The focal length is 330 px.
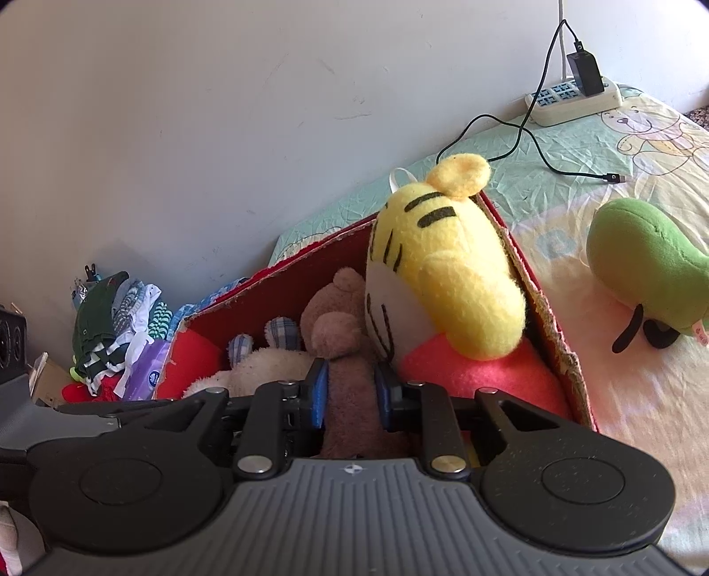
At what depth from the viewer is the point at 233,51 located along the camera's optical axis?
0.413m

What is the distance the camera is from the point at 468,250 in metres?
0.115

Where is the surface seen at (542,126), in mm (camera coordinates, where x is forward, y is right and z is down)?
(410, 292, -252)

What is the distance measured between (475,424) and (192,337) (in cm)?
28.8

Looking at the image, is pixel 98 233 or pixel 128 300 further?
pixel 98 233

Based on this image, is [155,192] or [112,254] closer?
[155,192]

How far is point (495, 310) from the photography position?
4.08 inches

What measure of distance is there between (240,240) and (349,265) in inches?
20.04

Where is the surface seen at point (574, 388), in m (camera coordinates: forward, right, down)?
(0.084, 0.069, 0.032)

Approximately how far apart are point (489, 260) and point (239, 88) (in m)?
0.535

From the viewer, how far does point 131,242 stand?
0.685 metres

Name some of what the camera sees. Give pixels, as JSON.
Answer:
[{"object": "green plush toy", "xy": [642, 266]}]

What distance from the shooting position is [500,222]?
15.4 cm

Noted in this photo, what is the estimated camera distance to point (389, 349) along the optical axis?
0.471 ft

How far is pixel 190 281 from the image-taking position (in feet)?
2.529

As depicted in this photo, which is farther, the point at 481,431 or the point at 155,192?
the point at 155,192

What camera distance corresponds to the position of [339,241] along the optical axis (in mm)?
231

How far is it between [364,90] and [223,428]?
531 millimetres
